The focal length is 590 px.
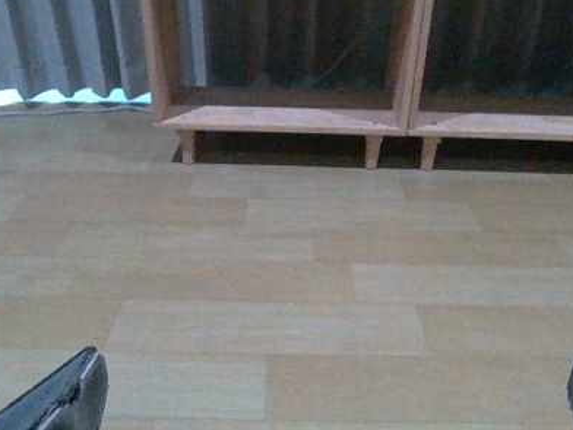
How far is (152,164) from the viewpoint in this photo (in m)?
1.44

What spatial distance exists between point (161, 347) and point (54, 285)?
255 millimetres

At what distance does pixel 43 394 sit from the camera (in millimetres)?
83

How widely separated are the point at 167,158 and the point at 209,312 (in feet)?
2.08

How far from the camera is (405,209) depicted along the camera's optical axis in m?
1.25

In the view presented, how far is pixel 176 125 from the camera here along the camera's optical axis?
147.2 cm

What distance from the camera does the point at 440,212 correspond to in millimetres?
1242

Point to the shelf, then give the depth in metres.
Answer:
(417,54), 1.393 metres

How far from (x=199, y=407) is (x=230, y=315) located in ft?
0.65

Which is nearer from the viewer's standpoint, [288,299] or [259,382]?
[259,382]

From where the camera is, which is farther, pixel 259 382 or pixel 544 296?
pixel 544 296

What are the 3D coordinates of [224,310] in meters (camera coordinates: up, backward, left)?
(-0.155, -0.936, 0.100)

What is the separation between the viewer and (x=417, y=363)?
2.765ft

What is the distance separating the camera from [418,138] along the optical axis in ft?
5.31

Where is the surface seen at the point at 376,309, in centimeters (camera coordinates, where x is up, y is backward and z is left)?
(-15.5, -95.0, -14.7)

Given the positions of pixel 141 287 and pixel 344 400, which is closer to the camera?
pixel 344 400

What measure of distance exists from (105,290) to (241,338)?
0.857 feet

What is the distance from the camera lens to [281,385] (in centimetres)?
79.7
